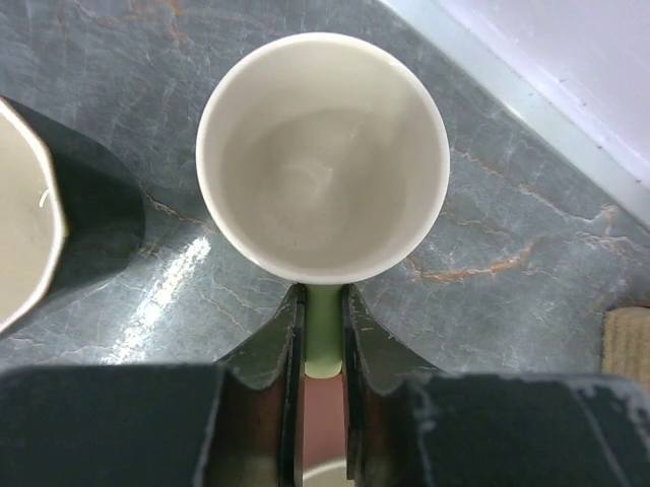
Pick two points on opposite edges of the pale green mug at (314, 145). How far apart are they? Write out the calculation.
Actual span ≈ 8.3 cm
Edge pixels: (257, 48), (388, 268)
Apparent span = √((388 − 257)² + (268 − 48)²) = 256 px
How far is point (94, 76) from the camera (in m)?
0.213
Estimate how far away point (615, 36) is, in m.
0.192
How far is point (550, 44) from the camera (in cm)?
21.9
